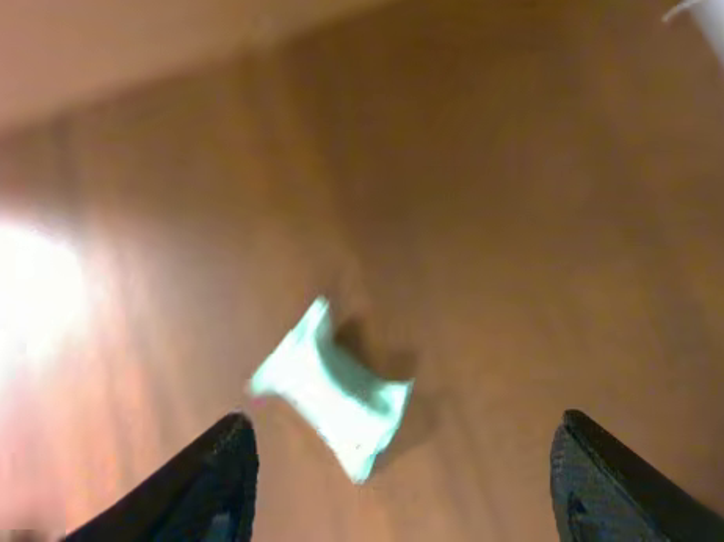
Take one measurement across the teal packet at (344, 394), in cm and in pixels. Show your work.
Physical size: about 11.9 cm
Endpoints: (282, 340), (393, 436)
Apparent size = sqrt((393 - 282)^2 + (436 - 340)^2) = 147 px
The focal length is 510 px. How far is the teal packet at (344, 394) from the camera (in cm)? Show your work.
Depth = focal length * physical size / apparent size = 510 * 11.9 / 147 = 41.3 cm
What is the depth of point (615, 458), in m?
0.074
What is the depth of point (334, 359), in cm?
41.1
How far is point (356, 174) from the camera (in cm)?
46.3
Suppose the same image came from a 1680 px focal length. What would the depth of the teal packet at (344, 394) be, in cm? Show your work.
Depth = focal length * physical size / apparent size = 1680 * 11.9 / 147 = 136.0 cm
